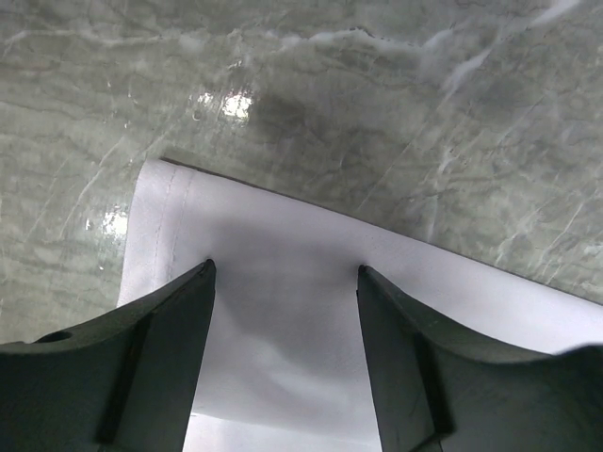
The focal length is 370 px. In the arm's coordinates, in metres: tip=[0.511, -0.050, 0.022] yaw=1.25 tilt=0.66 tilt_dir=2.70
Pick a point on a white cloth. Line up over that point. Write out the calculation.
White cloth: at (284, 386)
Spot straight below the gripper: (285, 269)
Error right in the image ≈ 0.000 m
Error up in the image ≈ -0.057 m
Image right, in the arm's axes = (cos(yaw), sin(yaw)) = (cos(1.25), sin(1.25)) = (0.315, 0.949)
Image up, in the arm's axes = (-sin(yaw), cos(yaw)) = (-0.949, 0.315)
Move = error right × image right + error up × image up = 0.000 × (0.315, 0.949) + (-0.057) × (-0.949, 0.315) = (0.054, -0.018) m
New position = tip + move = (0.511, -0.050) + (0.054, -0.018) = (0.565, -0.068) m
Length of the move = √(0.054² + (-0.018)²) = 0.057 m
Lined up before moving (within 0.02 m)? 0.057 ≥ 0.02, so no
